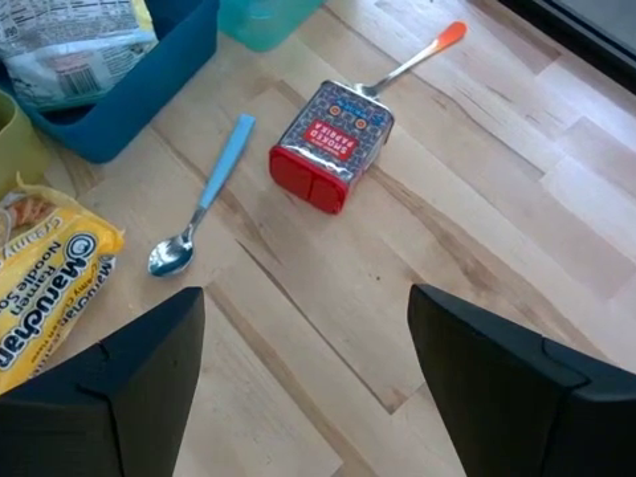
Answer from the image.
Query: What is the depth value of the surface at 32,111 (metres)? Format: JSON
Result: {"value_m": 0.295}
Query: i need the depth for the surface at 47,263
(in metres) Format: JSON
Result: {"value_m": 0.275}
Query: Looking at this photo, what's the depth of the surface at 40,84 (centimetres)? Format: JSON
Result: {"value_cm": 32.6}
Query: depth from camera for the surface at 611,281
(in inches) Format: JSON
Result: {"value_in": 13.7}
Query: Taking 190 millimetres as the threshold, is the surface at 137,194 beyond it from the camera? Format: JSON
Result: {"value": true}
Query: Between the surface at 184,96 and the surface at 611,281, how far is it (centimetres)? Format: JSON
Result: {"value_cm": 38.0}
